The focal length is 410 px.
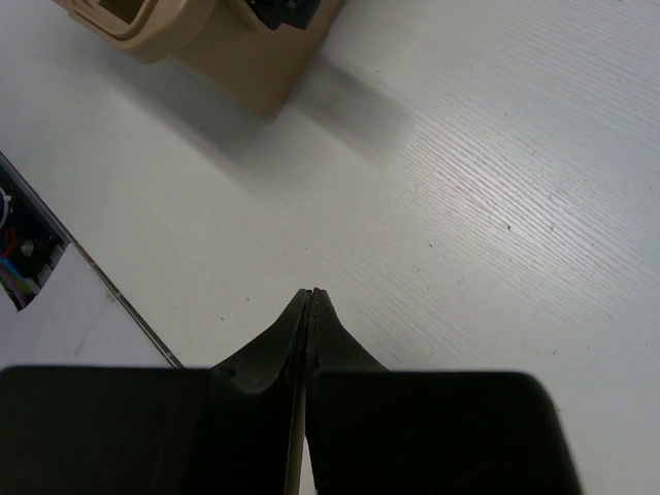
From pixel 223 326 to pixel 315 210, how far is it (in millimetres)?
146

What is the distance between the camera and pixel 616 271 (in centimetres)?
28.7

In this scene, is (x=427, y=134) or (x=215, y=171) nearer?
(x=427, y=134)

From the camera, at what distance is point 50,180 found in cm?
50.5

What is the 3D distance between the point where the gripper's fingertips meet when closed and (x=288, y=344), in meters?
0.057

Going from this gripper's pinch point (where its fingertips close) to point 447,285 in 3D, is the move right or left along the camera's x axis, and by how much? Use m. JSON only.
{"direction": "right", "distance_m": 0.101}

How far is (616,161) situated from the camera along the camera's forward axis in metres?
0.292

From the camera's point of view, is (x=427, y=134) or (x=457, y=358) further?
(x=427, y=134)

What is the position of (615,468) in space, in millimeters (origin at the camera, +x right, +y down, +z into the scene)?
(198, 149, 277)

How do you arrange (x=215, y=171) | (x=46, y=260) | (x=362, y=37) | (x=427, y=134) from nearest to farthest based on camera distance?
(x=427, y=134)
(x=362, y=37)
(x=215, y=171)
(x=46, y=260)

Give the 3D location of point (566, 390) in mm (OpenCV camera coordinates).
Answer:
(172, 100, 291)

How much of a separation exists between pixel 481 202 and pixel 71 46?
1.768 feet

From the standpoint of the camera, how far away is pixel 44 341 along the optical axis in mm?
485

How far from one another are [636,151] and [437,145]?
14.1cm

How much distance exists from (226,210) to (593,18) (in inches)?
13.80

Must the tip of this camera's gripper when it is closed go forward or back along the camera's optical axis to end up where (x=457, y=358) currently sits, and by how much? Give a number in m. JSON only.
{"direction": "forward", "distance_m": 0.170}

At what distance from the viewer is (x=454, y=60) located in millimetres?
340

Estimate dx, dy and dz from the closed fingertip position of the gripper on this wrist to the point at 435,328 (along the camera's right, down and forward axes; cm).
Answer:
(9.2, 4.4, 17.8)

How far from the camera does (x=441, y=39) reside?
0.344 meters

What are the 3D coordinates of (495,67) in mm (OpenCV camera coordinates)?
(135, -152, 327)

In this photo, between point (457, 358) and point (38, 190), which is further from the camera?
point (38, 190)

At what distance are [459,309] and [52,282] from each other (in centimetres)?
47.2

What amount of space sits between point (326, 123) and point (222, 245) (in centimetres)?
15.8

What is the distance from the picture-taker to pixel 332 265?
14.29 inches

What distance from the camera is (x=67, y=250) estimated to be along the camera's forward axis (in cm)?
48.2

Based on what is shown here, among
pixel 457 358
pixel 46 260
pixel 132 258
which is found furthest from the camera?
pixel 46 260

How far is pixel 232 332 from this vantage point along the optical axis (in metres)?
0.394
